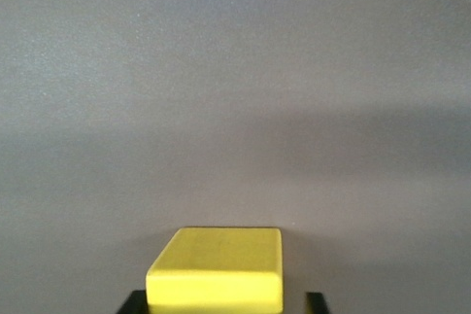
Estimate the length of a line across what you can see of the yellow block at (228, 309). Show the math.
Physical size ≈ 4.7 cm
Opposite edges: (150, 309), (282, 309)
Size in pixels = 282 - 150 = 132 px
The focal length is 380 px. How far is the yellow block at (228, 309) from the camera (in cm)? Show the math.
Depth = focal length × physical size / size in pixels = 380 × 4.7 / 132 = 13.5 cm
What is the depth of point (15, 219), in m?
0.185
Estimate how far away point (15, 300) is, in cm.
19.4
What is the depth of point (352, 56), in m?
0.161
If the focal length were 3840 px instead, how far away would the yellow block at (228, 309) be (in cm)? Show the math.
Depth = focal length × physical size / size in pixels = 3840 × 4.7 / 132 = 136.7 cm
